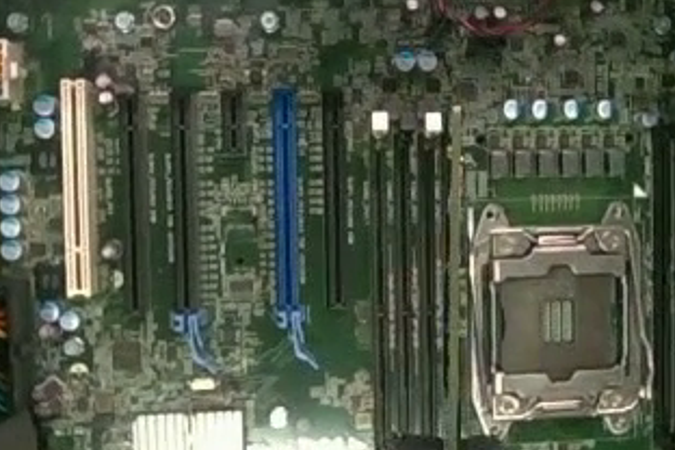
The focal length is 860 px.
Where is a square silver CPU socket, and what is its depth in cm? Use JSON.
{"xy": [559, 340], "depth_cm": 37.1}
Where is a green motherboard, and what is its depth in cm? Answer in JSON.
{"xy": [314, 230], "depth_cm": 35.9}
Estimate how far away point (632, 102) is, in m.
0.375
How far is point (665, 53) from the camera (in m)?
0.377
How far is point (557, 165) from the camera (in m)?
0.370
